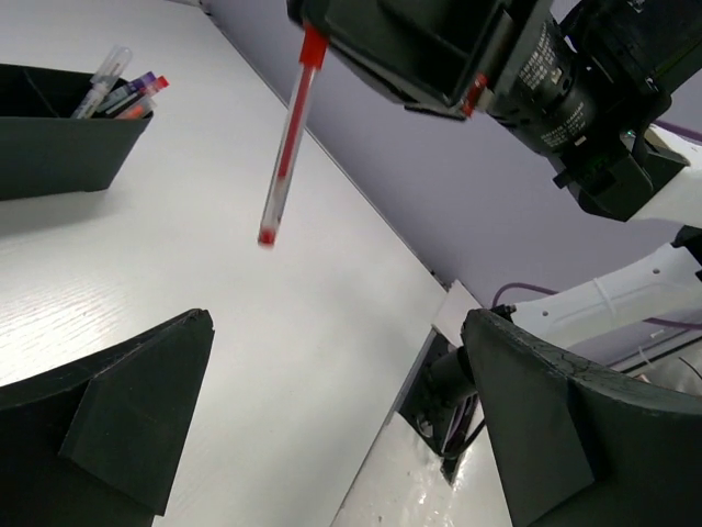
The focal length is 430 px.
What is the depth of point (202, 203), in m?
0.494
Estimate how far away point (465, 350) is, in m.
0.548
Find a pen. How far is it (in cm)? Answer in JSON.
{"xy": [313, 52], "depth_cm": 17.7}
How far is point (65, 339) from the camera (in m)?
0.316
